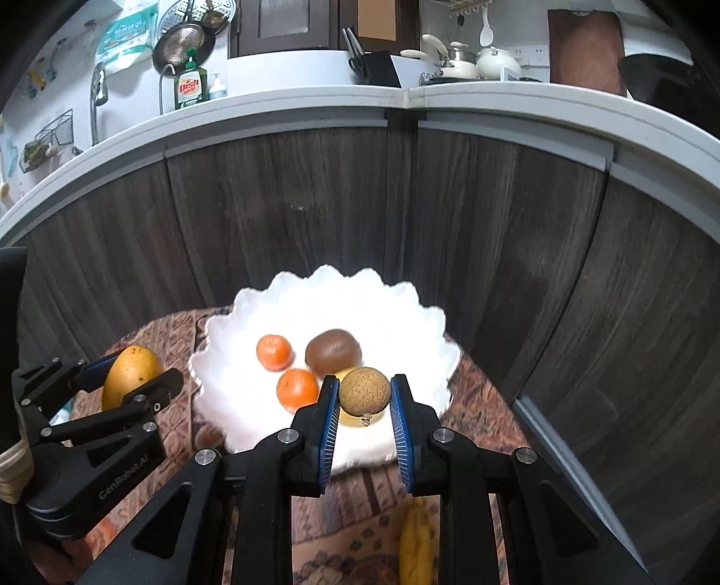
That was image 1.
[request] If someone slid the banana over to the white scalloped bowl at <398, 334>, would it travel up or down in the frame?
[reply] up
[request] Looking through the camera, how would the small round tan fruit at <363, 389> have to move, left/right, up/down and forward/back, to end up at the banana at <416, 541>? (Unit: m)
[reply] 0.040 to the right, 0.144 down and 0.043 forward
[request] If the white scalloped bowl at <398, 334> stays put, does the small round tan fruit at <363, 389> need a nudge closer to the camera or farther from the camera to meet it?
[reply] farther
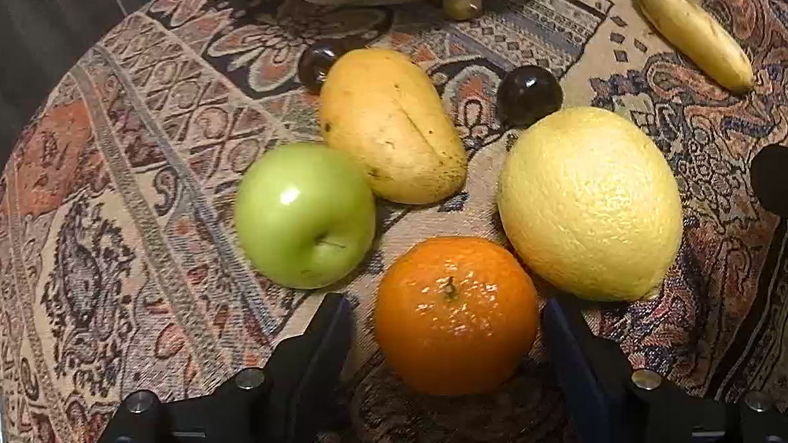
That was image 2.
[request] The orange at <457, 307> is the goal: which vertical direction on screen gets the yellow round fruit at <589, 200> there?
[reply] down
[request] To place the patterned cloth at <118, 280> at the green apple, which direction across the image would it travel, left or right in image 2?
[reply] right
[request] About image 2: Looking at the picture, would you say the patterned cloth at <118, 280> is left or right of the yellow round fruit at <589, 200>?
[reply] left
